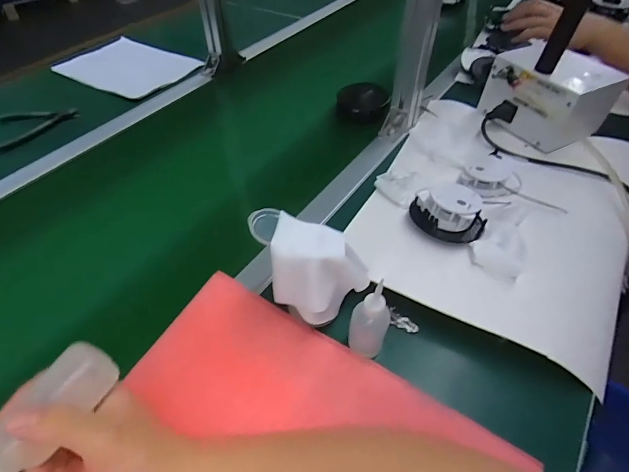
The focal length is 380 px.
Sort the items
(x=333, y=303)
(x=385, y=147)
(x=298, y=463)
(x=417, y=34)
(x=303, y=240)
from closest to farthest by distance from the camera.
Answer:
(x=298, y=463) < (x=303, y=240) < (x=333, y=303) < (x=417, y=34) < (x=385, y=147)

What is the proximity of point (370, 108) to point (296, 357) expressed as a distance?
50.3cm

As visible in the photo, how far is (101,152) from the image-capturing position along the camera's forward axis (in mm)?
747

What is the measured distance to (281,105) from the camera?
2.828 feet

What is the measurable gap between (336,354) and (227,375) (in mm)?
111

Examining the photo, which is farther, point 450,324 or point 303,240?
point 450,324

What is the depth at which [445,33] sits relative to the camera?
1229mm

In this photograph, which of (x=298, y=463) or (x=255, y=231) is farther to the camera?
(x=255, y=231)

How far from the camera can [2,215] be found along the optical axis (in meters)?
0.626

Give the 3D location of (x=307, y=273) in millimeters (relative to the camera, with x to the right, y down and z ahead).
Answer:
(-7, 35, 356)

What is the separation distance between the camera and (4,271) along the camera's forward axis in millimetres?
621

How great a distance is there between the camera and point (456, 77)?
816 millimetres

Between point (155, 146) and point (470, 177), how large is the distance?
2.068ft

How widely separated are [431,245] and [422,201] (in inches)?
2.40

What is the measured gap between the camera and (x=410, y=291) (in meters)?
0.495

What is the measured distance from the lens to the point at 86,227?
2.431 feet

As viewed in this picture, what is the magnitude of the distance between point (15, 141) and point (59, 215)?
0.160 m

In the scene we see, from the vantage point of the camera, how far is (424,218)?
487mm

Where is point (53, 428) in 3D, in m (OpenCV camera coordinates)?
(-0.149, 0.109, 0.213)

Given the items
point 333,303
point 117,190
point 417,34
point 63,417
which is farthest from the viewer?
point 117,190

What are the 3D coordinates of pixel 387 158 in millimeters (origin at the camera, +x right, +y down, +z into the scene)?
(118, -127, 634)

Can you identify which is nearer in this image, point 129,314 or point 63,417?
point 63,417

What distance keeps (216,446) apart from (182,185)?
67.4 cm
